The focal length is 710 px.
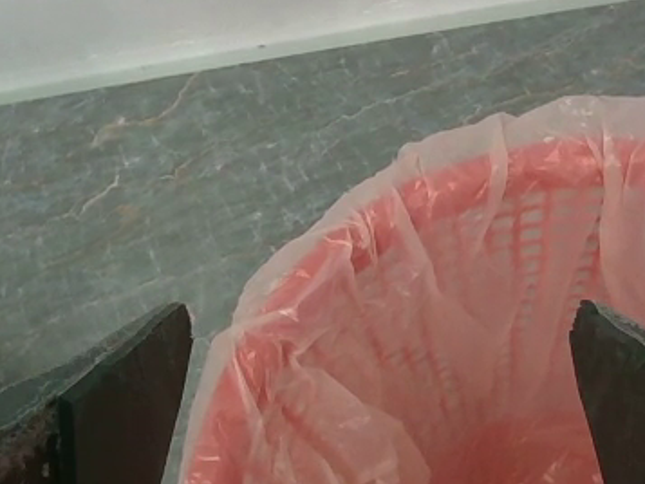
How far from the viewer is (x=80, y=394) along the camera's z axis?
0.335ft

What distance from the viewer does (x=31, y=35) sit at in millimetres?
618

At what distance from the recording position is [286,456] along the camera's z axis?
22.8 centimetres

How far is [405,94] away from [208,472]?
416 millimetres

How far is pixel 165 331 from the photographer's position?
140 millimetres

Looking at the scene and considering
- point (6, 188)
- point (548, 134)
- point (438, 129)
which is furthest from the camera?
point (6, 188)

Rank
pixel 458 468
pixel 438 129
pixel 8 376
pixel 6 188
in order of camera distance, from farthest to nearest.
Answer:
1. pixel 6 188
2. pixel 438 129
3. pixel 8 376
4. pixel 458 468

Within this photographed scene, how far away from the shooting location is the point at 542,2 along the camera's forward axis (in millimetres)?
599

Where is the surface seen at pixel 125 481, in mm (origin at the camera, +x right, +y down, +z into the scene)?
(-32, 39, 118)

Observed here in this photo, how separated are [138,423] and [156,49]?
0.560m

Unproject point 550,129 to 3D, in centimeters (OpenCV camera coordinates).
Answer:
(8.0, -4.0, 24.1)

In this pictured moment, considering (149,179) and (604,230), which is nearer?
(604,230)

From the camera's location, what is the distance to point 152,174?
0.564 metres

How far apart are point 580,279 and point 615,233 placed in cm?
2.9

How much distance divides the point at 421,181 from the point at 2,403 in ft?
0.545

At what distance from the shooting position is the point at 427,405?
0.311 m

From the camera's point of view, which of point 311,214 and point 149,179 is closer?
point 311,214

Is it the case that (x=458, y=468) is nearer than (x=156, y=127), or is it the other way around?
(x=458, y=468)

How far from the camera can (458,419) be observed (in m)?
0.335

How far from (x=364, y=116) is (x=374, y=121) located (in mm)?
10

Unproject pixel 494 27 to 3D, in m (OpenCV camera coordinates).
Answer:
(0.146, -0.182, 0.589)

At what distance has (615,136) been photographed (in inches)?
9.20

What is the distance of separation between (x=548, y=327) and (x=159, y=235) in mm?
320
